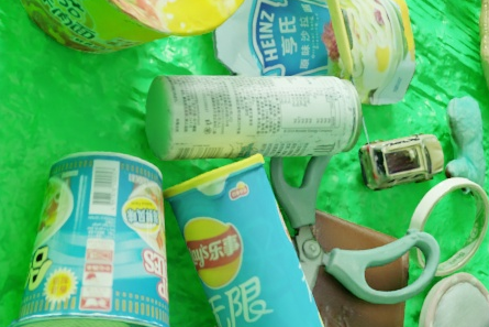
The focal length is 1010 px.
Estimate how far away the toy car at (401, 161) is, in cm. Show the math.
Opposite edges: (360, 167), (443, 153)
Real size: about 7.0 cm
Size in pixels = sqrt((443 - 360)^2 + (167 - 153)^2) = 84 px
Distance from the camera = focal length * real size / size in pixels = 1010 * 7.0 / 84 = 84.2 cm
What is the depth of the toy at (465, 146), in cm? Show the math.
Opposite edges: (467, 95), (465, 178)
Real size: about 7.3 cm
Size in pixels = sqrt((467 - 465)^2 + (178 - 95)^2) = 83 px
Distance from the camera = focal length * real size / size in pixels = 1010 * 7.3 / 83 = 88.8 cm
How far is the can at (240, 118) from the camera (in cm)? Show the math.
Opposite edges: (146, 117), (360, 117)
Real size: about 15.2 cm
Size in pixels = 360 - 146 = 214 px
Distance from the camera = focal length * real size / size in pixels = 1010 * 15.2 / 214 = 71.7 cm
